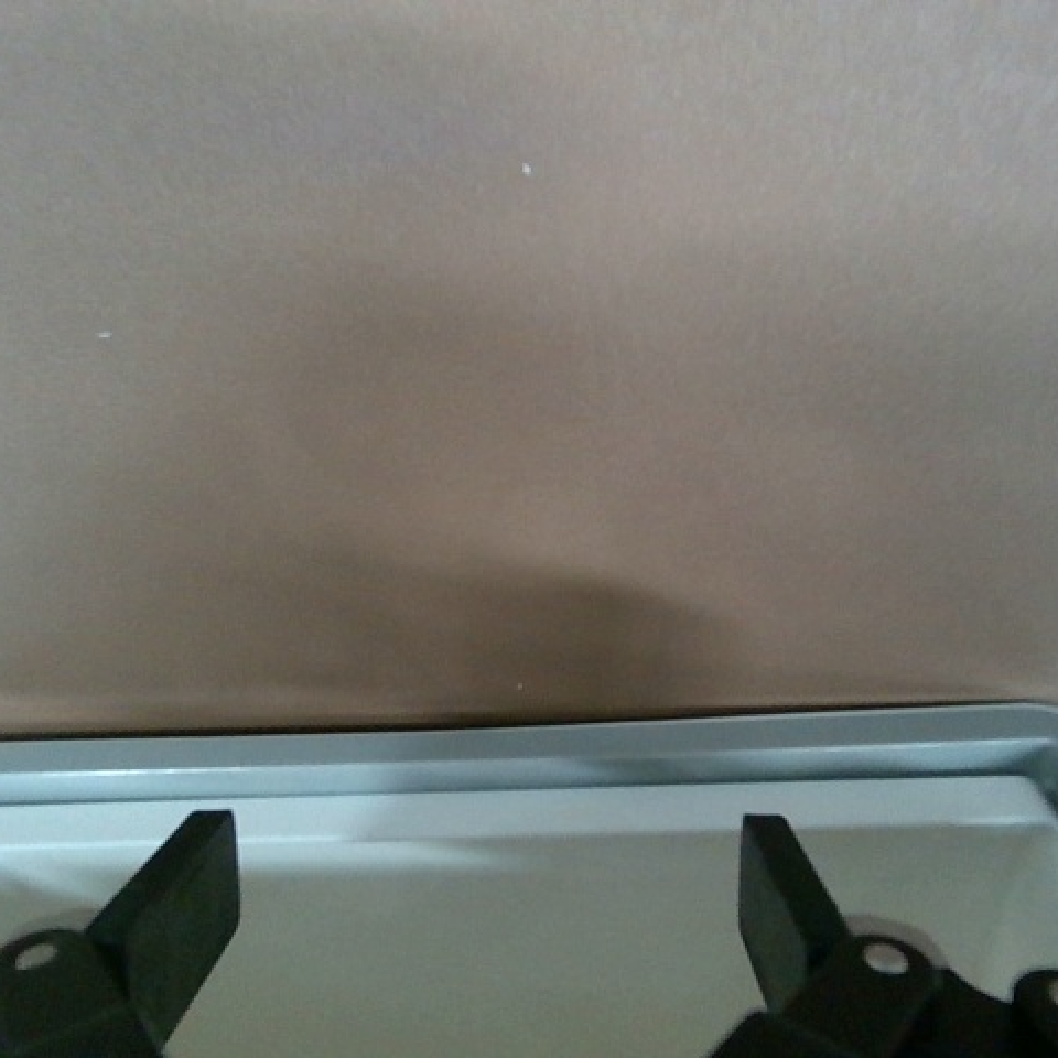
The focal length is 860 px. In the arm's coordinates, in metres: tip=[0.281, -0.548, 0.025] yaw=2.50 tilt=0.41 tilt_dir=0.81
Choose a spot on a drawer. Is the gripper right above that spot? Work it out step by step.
Drawer: pixel (492, 750)
Spot straight below the gripper: (496, 799)
Gap right in the picture ≈ -0.002 m
Gap up in the picture ≈ 0.004 m
Picture right, in the arm's axes = (cos(yaw), sin(yaw)) = (cos(2.50), sin(2.50)) = (-0.801, 0.598)
Picture up, in the arm's axes = (-sin(yaw), cos(yaw)) = (-0.598, -0.801)
Move = gap right · picture right + gap up · picture up = -0.002 · (-0.801, 0.598) + 0.004 · (-0.598, -0.801) = (-0.001, -0.004) m
Target = tip + move = (0.281, -0.548) + (-0.001, -0.004) = (0.280, -0.552) m
Length of the move = √((-0.001)² + (-0.004)²) = 0.004 m
Lined up (within 0.02 m)? 0.004 < 0.02, so yes
